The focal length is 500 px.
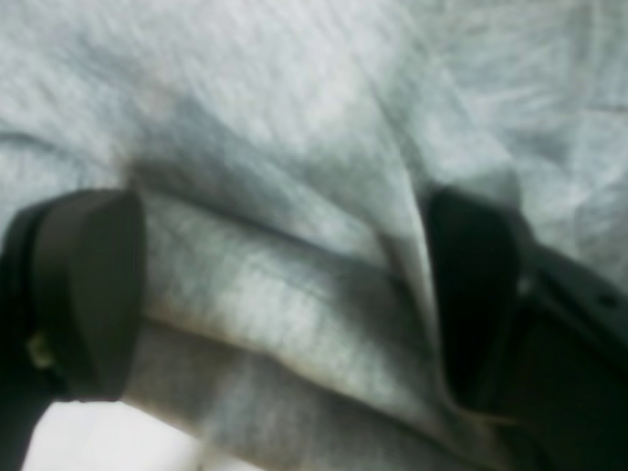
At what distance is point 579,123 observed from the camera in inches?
3.96

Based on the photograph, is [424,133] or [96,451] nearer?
[424,133]

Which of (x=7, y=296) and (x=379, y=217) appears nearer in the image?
(x=7, y=296)

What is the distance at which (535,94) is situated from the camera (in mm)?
102

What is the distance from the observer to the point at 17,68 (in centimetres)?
11.7

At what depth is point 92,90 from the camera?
114mm

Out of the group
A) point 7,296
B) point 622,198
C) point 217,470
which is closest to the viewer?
point 7,296

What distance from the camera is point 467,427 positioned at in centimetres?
9.7

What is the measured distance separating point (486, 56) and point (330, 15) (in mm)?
32

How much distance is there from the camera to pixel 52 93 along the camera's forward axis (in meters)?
0.116

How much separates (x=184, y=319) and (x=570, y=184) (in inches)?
3.27

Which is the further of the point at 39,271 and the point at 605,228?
the point at 605,228

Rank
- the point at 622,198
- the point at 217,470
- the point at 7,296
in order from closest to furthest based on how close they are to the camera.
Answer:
the point at 7,296 < the point at 622,198 < the point at 217,470

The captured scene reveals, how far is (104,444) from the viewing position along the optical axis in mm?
148

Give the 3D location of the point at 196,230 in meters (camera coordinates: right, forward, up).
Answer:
(-0.026, 0.109, 0.001)

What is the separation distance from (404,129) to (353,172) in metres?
0.014

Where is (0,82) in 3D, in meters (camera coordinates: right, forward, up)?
(-0.076, 0.117, 0.037)

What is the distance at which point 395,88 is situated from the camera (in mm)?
103

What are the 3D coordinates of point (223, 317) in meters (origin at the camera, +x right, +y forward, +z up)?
(-0.019, 0.102, -0.017)

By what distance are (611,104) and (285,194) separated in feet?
0.213

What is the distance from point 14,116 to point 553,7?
0.121 meters

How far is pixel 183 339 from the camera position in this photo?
0.111 metres

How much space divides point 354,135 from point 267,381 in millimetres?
55
